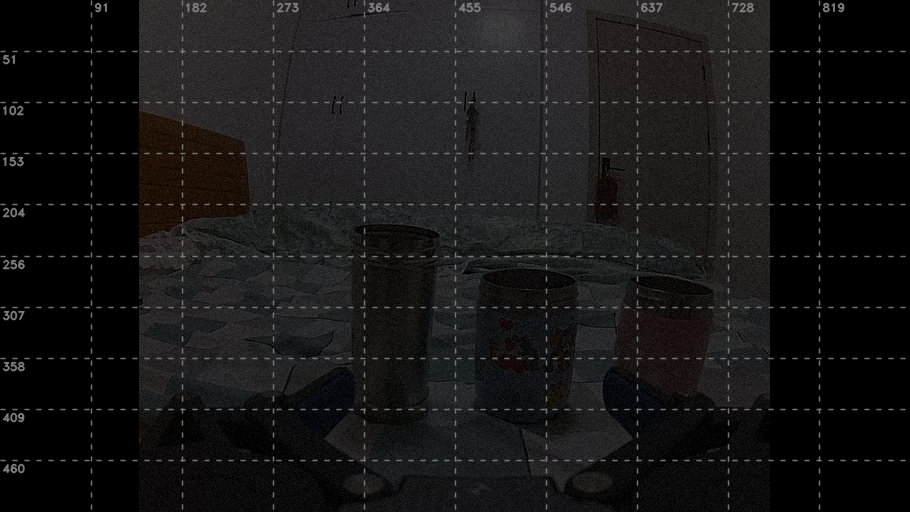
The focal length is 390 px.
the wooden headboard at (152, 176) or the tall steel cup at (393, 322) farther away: The wooden headboard.
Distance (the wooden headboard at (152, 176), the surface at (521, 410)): 1.7 m.
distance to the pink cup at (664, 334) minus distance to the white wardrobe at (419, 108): -2.1 m.
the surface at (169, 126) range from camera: 1.4 m.
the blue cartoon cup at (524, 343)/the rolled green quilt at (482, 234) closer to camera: The blue cartoon cup.
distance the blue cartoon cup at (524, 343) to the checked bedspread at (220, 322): 0.5 m.
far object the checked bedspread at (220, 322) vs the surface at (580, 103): The surface at (580, 103).
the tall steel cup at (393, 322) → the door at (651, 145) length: 2.5 m.
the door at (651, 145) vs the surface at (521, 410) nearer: The surface at (521, 410).
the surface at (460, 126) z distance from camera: 2.3 m.
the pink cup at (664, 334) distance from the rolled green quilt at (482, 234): 0.9 m.
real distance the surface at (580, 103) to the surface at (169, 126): 2.3 m.
